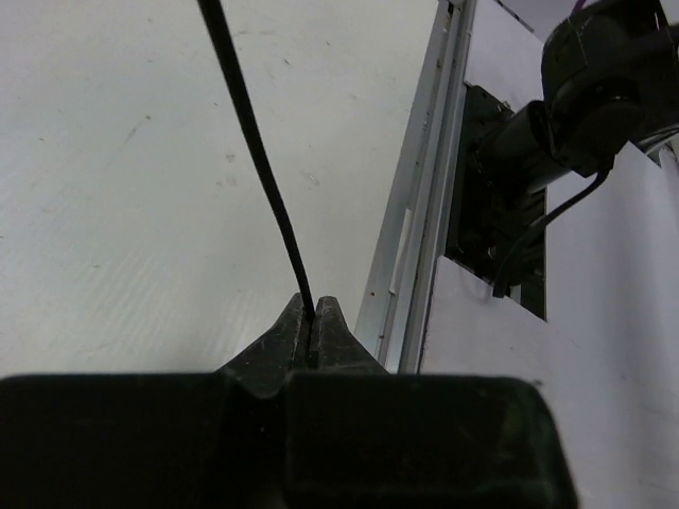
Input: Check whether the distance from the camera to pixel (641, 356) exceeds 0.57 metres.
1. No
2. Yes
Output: 1.
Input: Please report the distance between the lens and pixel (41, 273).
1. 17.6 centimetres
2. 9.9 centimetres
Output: 1.
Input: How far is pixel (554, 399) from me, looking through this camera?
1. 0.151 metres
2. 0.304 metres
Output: 2.
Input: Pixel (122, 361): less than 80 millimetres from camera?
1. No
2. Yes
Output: 1.
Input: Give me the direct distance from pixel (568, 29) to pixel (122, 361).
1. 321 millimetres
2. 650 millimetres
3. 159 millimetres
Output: 1.
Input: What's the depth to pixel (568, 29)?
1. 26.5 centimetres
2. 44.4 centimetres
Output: 1.
